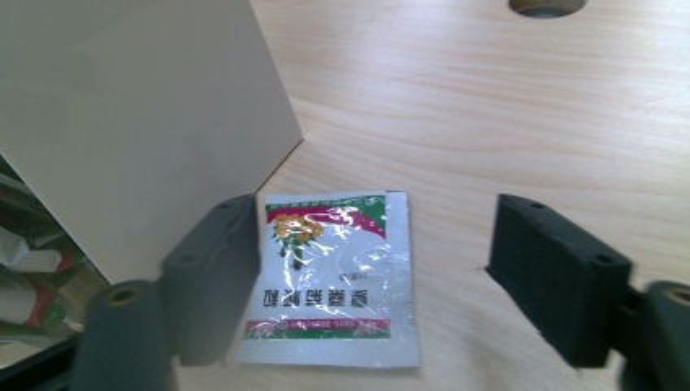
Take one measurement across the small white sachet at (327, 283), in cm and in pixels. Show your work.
Actual size ~ 8.0 cm
Edges: (327, 194), (327, 365)
Size in the image = 365 - 194 = 171 px
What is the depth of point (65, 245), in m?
0.129
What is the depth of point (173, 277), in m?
0.067
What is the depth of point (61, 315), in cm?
13.9
